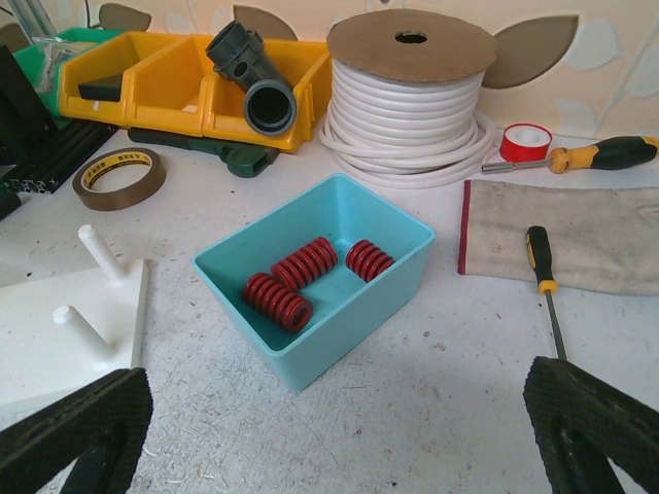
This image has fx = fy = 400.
- Depth reading at the point at (411, 448)? (in cm) Roughly is fine. Number only.
= 25
- Can you see whether the point at (335, 73) or the point at (214, 472) is farther from the camera?
= point at (335, 73)
- Estimate depth: the point at (292, 23). (in cm) Roughly is fine. Number only.
= 53
- Distance from camera: which is greater, the point at (104, 67) or the point at (33, 451)?
= point at (104, 67)
- How far away does the point at (60, 84) sit from the point where this was shot? (in cm) Roughly is fine. Number only.
= 53
- What distance is there between the point at (335, 73) and the point at (292, 23)? (in cm) Roughly is fine. Number only.
= 17
- Please compute the straight-line distance between the point at (33, 451) and the point at (411, 448). (in cm) Roughly is fine. Number only.
= 24
